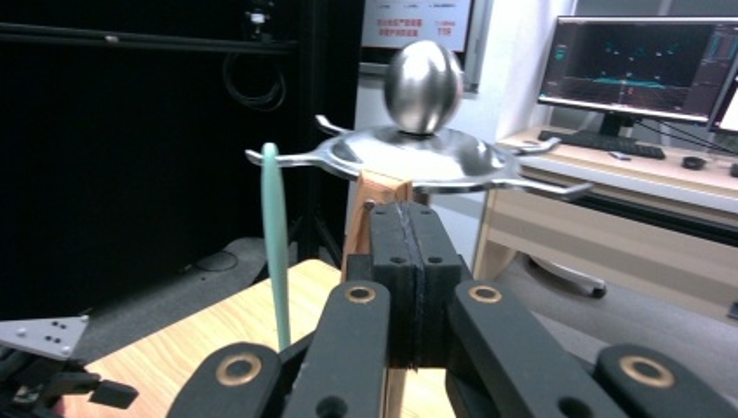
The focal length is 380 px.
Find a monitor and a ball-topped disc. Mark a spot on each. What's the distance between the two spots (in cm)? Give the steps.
Monitor: pixel (636, 68), depth ≈ 143.2 cm
Ball-topped disc: pixel (423, 82), depth ≈ 14.0 cm
Offset in the image plane ≈ 111.5 cm
Depth offset = 143.2 − 14.0 = 129.2 cm
Straight-line distance = √(offset in the image plane² + depth offset²) = √(111.5² + 129.2²) = 170.7 cm
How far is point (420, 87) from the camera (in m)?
0.141
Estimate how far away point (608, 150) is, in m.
1.387
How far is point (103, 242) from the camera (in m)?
1.350
